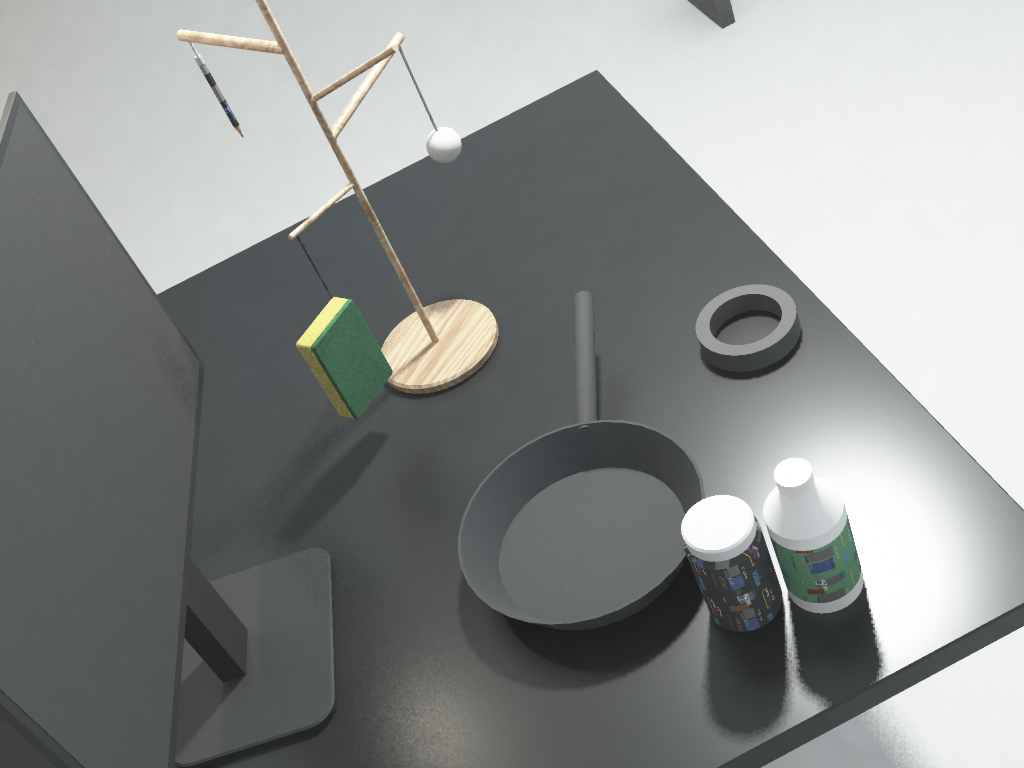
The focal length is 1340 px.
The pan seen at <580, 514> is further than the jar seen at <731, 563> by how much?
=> 0.7 feet
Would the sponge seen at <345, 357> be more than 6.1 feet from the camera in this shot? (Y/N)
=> N
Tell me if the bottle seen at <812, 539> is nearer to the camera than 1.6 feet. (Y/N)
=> N
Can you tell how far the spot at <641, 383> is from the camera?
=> 4.6 feet
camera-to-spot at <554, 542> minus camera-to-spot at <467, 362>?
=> -0.7 feet
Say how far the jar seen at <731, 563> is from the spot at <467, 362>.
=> 1.7 feet
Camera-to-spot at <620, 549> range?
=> 4.1 feet
